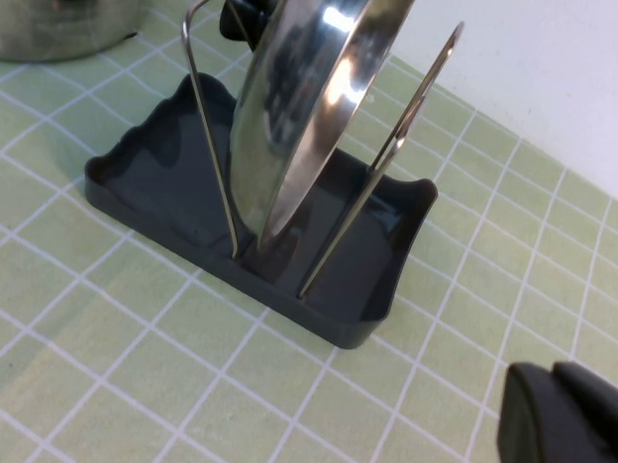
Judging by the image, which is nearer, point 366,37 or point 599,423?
point 599,423

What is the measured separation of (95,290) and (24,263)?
4.1cm

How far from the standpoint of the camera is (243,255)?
0.382m

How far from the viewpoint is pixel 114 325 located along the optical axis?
0.331m

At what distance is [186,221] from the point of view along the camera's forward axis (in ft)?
1.263

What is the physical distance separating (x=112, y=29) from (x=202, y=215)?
0.165 metres

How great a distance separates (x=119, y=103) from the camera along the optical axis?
425mm

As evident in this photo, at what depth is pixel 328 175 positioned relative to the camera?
44.3 centimetres

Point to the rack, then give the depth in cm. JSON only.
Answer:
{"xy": [172, 209], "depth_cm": 38.7}

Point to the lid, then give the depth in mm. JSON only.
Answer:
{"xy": [300, 114], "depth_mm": 242}

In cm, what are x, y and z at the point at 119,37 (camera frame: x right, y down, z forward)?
(-14.2, -14.6, 45.7)

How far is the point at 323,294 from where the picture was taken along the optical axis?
386mm

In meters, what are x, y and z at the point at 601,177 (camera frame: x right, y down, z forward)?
(0.261, -0.048, 0.543)

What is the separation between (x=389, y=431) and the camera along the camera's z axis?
0.346m

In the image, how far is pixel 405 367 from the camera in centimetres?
37.4

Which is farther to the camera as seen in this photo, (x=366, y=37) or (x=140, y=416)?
(x=366, y=37)

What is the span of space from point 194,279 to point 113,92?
0.159 metres

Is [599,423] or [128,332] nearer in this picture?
[599,423]

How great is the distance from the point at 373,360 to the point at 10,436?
20.1cm
